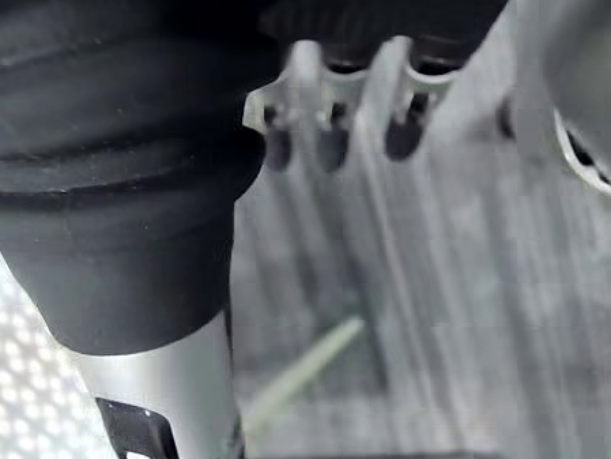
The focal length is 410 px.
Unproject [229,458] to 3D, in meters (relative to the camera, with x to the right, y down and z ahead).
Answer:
(-0.016, 0.048, 0.086)

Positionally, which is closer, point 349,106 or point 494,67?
point 349,106

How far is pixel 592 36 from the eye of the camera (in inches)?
5.02

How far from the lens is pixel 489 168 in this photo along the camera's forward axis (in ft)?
1.797

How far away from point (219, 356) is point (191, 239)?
0.027 metres

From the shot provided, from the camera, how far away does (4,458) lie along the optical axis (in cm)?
37.3

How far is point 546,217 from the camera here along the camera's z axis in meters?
0.528

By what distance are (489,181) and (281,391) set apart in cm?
38.3

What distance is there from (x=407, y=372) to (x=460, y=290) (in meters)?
0.165

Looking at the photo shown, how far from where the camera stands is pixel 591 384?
21.21 inches

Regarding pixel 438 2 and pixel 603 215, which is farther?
pixel 603 215

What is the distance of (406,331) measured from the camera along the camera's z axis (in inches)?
25.25

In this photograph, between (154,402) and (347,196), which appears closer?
(154,402)

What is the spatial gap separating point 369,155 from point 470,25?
0.529 m

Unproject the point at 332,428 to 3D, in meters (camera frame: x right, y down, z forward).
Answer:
(0.049, 0.358, 0.733)

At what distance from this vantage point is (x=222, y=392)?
7.9cm

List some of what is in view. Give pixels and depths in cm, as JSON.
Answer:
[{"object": "pale chair leg", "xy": [304, 371], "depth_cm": 49.4}]

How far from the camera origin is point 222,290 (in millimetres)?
74
